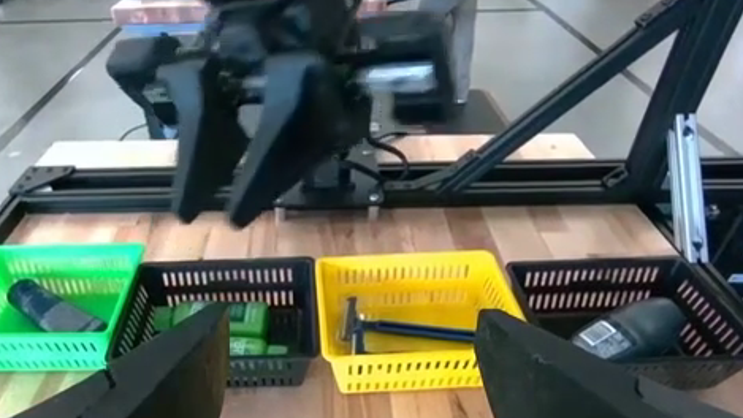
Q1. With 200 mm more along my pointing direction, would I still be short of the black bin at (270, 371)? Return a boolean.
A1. True

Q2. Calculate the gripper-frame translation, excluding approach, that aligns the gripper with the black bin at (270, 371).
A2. Left: 41 mm; down: 165 mm.

